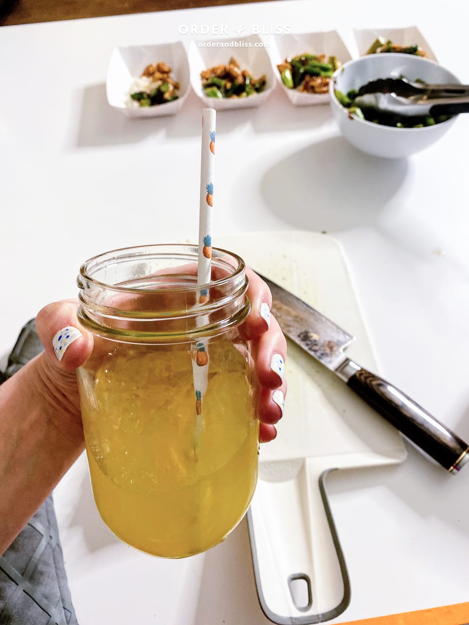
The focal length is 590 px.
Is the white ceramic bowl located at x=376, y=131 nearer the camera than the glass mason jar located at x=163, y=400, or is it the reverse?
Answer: glass mason jar
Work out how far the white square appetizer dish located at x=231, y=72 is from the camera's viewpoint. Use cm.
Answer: 61.3
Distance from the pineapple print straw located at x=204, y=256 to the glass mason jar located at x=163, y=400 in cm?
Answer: 7.4
